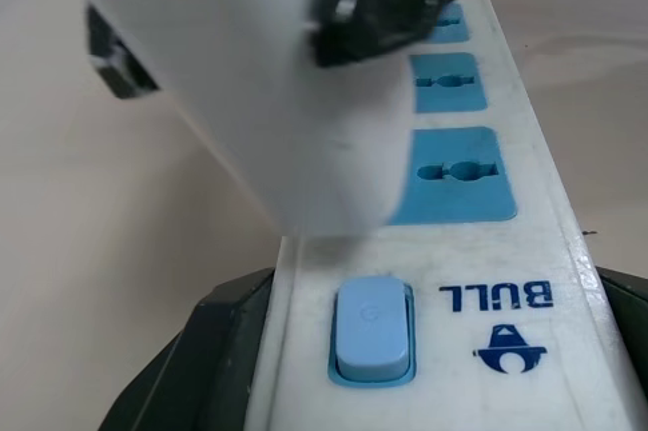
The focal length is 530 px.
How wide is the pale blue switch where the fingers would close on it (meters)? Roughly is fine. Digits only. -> 0.01
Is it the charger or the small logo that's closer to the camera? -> charger
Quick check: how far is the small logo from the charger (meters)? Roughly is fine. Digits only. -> 0.05
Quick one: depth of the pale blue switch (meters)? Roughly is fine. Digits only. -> 0.08
